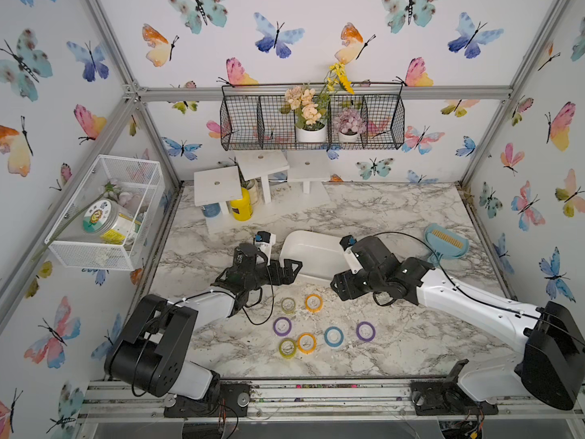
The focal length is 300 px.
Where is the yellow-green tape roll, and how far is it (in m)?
(288, 347), 0.836 m
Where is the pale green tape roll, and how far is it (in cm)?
(288, 305), 91.2 cm
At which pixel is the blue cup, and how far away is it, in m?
(213, 210), 1.078 m
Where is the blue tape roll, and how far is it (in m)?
(327, 330), 0.862 m
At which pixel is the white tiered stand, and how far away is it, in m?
(222, 187), 1.012 m
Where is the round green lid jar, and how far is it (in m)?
(102, 216), 0.641 m
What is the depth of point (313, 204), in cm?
116.7
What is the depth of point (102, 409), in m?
0.745
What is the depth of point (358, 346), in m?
0.838
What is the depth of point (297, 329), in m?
0.871
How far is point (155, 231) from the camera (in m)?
1.150
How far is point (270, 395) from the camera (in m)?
0.766
